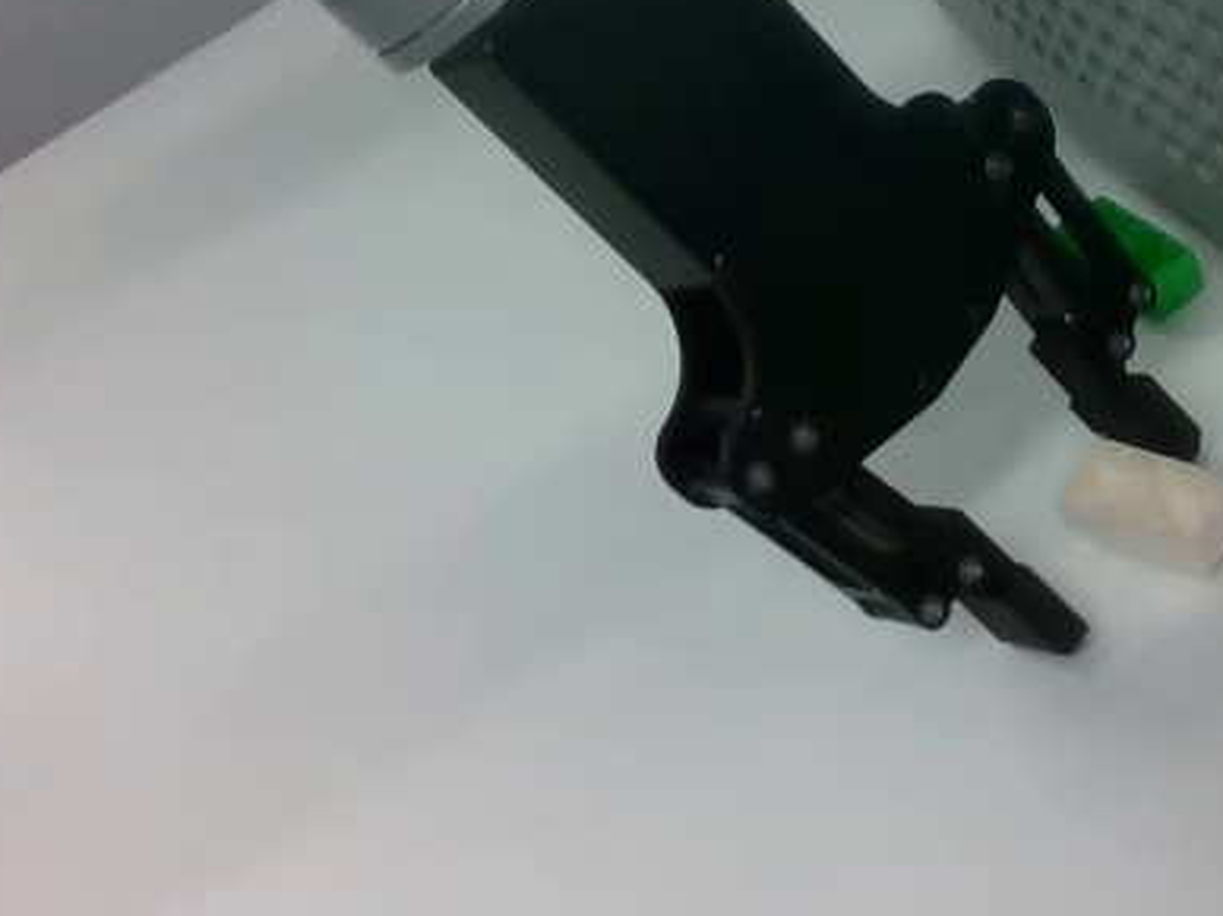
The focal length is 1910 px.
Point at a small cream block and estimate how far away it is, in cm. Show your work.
Position in the image: (1174, 516)
Edge pixels: (1142, 556), (1173, 463)
Apparent span = √((1173 - 1142)² + (556 - 463)²) = 98 px
Physical span ≈ 1.8 cm
Distance = focal length · physical span / apparent span = 1910 · 1.8 / 98 = 35.1 cm
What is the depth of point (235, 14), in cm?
80.0
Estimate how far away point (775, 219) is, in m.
0.27
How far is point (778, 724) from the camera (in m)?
0.35
